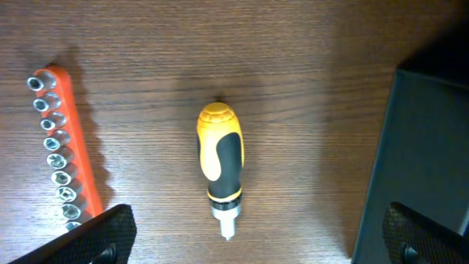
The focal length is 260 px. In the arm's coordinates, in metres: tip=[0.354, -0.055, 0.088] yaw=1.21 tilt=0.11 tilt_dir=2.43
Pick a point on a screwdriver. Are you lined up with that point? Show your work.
Screwdriver: pixel (219, 131)
Going straight down, the gripper lands at: (254, 123)
Error right in the picture ≈ -0.020 m
Error up in the picture ≈ 0.006 m (measured parallel to the ground, though from here the point appears below the landing spot)
Picture right, in the arm's axes = (cos(yaw), sin(yaw)) = (cos(1.21), sin(1.21)) = (0.353, 0.936)
Picture up, in the arm's axes = (-sin(yaw), cos(yaw)) = (-0.936, 0.353)
Move = error right × picture right + error up × picture up = -0.020 × (0.353, 0.936) + 0.006 × (-0.936, 0.353) = (-0.013, -0.017) m
Goal = tip + move = (0.354, -0.055) + (-0.013, -0.017) = (0.341, -0.072) m
Distance to move = √((-0.013)² + (-0.017)²) = 0.021 m
Lined up (within 0.02 m)? 0.021 ≥ 0.02, so no
